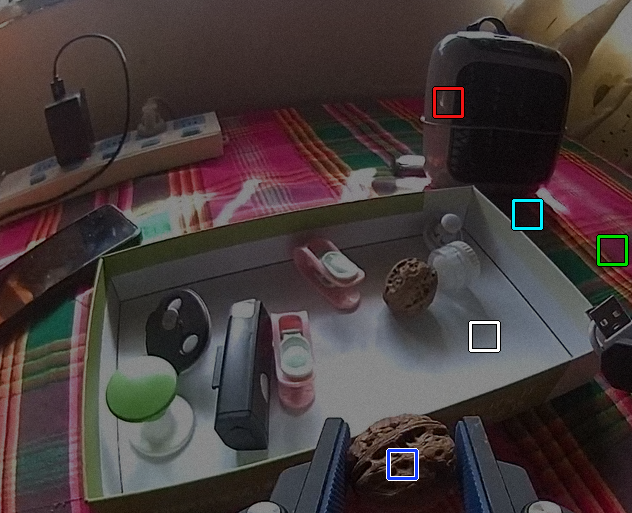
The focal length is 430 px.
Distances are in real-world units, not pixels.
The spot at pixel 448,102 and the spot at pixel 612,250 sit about 17cm from each other.
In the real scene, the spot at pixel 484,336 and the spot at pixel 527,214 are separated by 15cm, point to point.
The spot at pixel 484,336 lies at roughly 22cm from the camera.
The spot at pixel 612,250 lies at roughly 28cm from the camera.
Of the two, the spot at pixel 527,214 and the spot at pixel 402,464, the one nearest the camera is the spot at pixel 402,464.
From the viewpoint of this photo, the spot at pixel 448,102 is 29cm away.
